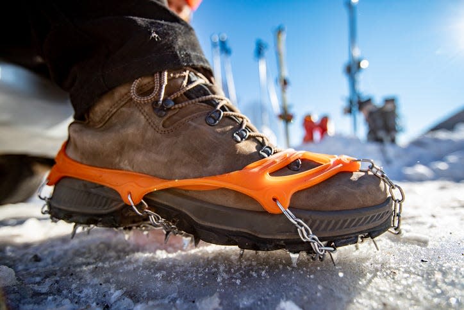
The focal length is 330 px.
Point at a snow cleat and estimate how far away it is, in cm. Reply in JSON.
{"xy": [211, 174], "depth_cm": 27.9}
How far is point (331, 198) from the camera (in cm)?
25.6
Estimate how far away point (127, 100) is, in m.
0.312
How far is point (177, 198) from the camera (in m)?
0.286
